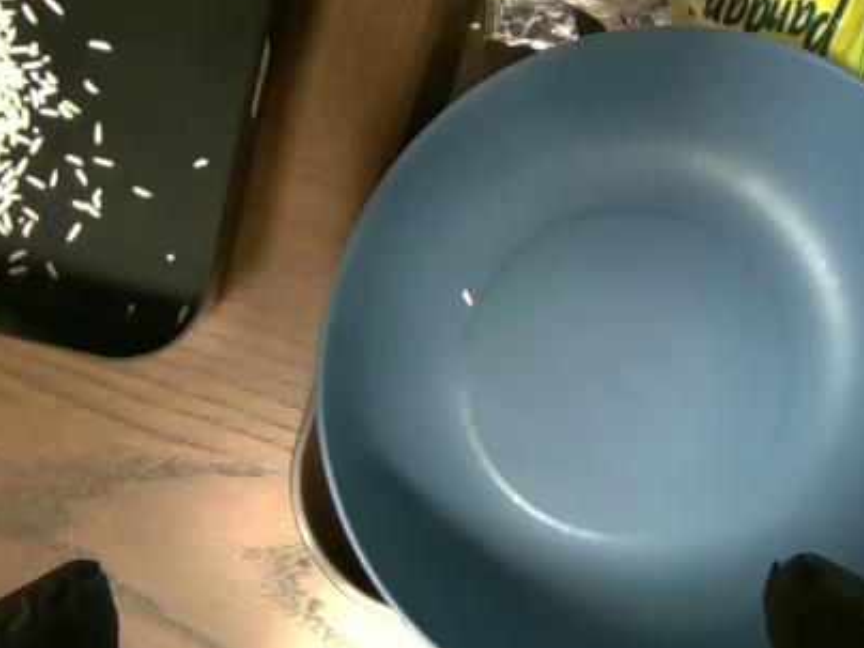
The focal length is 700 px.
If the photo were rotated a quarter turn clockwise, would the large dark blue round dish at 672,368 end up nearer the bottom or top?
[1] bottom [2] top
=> 1
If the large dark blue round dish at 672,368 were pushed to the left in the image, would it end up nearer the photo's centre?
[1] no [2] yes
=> 2
